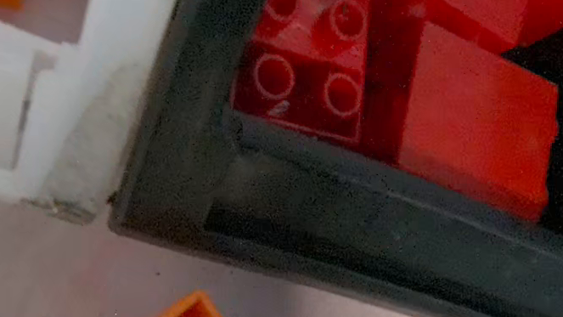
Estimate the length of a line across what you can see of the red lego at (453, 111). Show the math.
True size ~ 4.4 cm
Edge pixels: (370, 78), (550, 151)
Apparent size = sqrt((550 - 370)**2 + (151 - 78)**2) = 194 px
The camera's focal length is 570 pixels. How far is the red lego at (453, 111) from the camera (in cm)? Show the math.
Distance from the camera = focal length * true size / apparent size = 570 * 4.4 / 194 = 12.9 cm
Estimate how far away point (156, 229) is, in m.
0.101
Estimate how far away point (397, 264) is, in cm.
11.4
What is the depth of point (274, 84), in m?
0.122
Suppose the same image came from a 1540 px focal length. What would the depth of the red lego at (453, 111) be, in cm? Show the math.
Distance from the camera = focal length * true size / apparent size = 1540 * 4.4 / 194 = 34.9 cm
